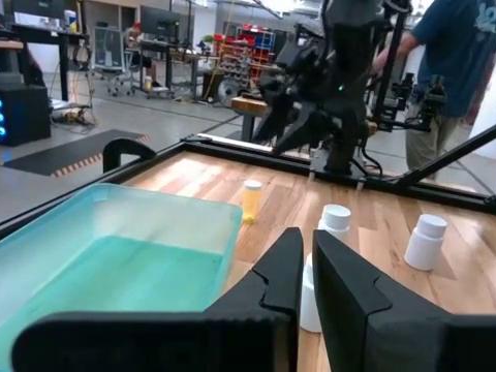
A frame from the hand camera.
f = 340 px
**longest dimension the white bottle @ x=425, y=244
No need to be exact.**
About 79 millimetres.

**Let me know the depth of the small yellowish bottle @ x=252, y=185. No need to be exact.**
I'd say 529 millimetres.

